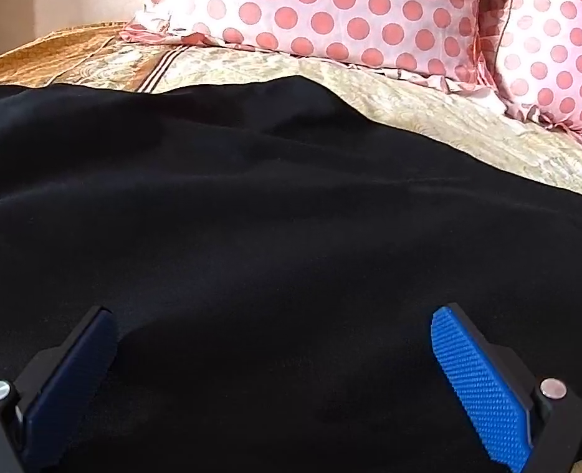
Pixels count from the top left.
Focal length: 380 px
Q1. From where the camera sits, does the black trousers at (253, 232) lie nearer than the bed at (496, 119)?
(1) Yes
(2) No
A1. 1

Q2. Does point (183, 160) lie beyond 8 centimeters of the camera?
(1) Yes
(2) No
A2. 1

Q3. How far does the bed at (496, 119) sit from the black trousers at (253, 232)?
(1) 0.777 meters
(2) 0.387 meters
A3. 2

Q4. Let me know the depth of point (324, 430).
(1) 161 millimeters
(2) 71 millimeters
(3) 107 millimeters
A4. 3

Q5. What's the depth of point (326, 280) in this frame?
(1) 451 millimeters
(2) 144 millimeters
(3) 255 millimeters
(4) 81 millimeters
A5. 2

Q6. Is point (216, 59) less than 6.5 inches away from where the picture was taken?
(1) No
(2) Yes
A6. 1

